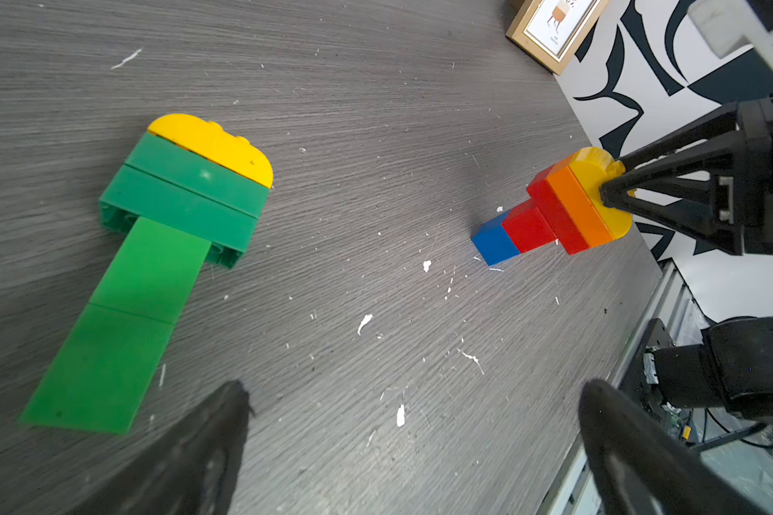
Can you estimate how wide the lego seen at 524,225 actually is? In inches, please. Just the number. 1.4
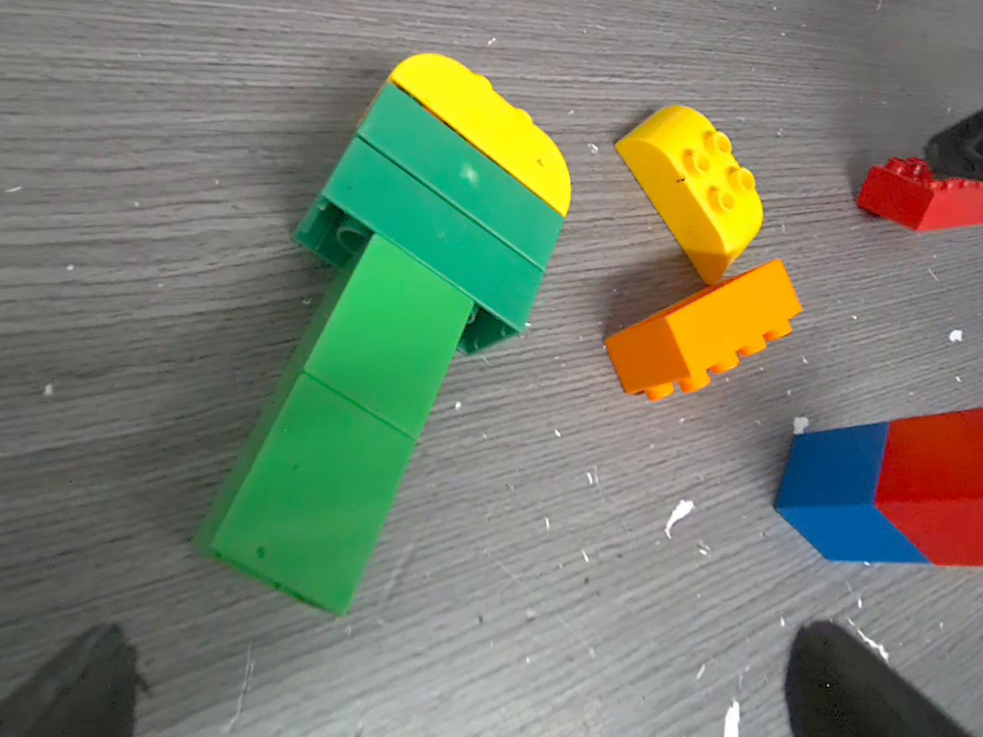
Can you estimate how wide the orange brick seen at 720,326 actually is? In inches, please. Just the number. 1.0
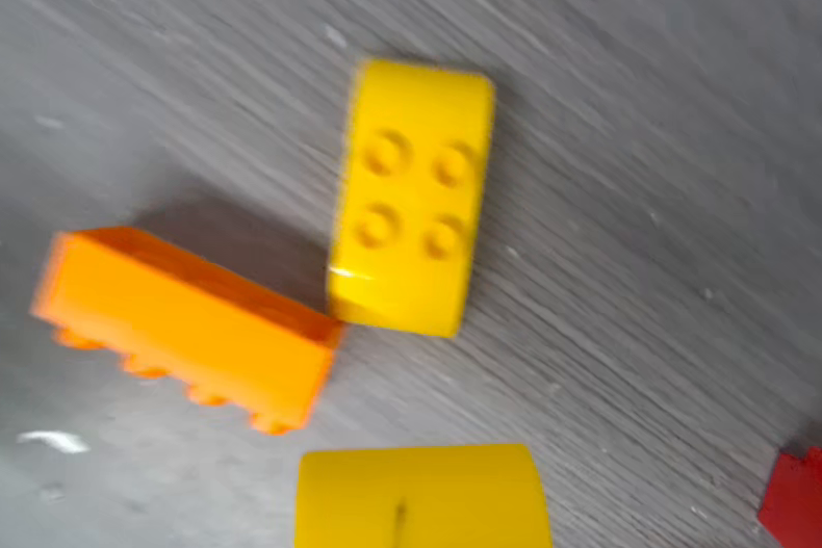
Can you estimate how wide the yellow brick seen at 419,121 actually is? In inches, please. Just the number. 1.2
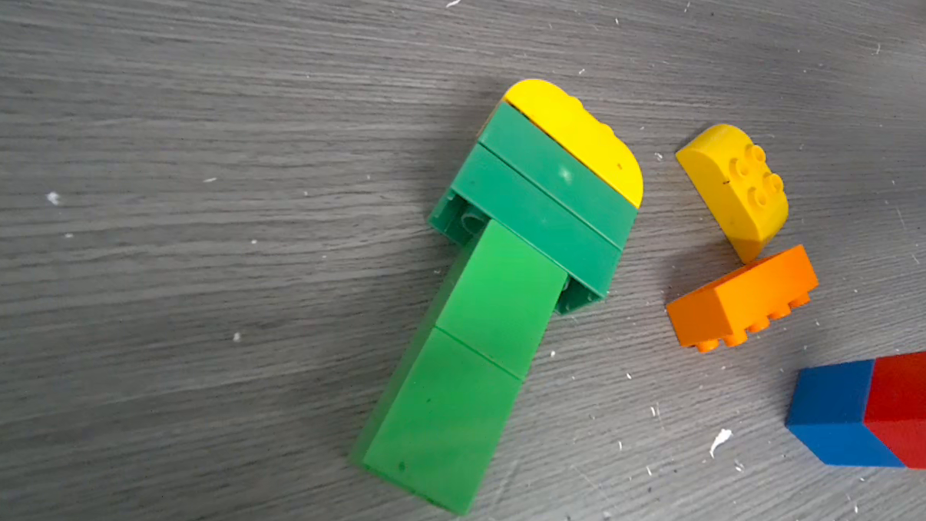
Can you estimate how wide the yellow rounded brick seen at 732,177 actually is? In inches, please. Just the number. 1.3
